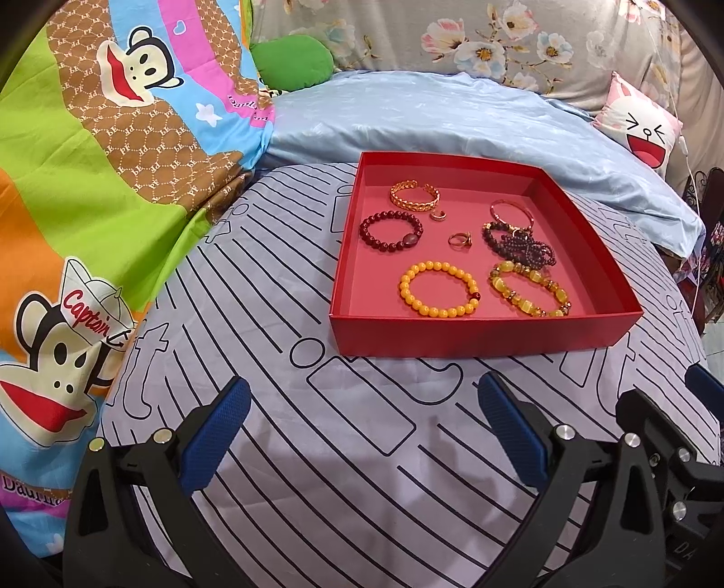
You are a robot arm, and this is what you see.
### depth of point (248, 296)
0.233 m or so.

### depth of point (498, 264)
0.229 m or so.

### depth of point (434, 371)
0.181 m or so.

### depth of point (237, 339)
0.206 m or so.

